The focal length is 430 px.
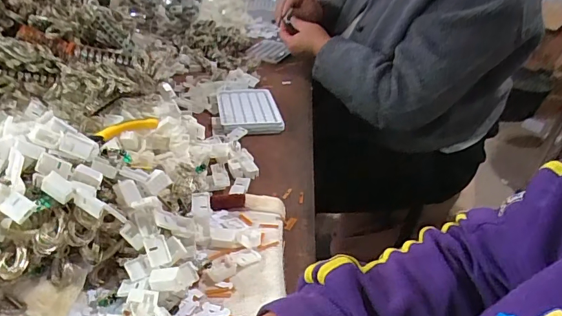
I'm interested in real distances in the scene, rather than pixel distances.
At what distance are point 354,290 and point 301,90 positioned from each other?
1.866 feet

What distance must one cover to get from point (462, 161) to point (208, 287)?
29.41 inches

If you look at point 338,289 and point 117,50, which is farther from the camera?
point 117,50

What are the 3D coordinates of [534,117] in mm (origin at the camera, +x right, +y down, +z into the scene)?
(1426, -224, 2559)

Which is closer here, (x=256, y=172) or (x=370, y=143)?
(x=256, y=172)

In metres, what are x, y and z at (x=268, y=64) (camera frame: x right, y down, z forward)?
(-0.030, -0.203, 0.931)

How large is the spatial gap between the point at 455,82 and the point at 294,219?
416 mm

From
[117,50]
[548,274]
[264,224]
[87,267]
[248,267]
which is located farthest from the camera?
[117,50]

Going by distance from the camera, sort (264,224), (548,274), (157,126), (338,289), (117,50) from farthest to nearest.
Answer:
1. (117,50)
2. (157,126)
3. (264,224)
4. (338,289)
5. (548,274)

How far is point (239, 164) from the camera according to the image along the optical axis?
56.3 centimetres

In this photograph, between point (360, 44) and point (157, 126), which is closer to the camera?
point (157, 126)

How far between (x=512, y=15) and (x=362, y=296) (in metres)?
0.605

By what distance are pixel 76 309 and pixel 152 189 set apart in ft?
0.428

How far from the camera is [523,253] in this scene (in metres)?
0.290

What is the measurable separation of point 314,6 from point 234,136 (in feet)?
1.555

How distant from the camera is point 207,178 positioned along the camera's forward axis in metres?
0.535

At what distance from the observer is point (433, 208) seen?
1039mm

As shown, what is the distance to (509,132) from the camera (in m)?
2.580

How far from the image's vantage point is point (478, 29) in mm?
700

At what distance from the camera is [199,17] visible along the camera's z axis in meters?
1.019

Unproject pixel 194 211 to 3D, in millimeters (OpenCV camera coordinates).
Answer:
(-96, 59, 460)

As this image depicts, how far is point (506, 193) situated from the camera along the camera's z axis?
1940 millimetres

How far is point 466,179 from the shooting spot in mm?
1006
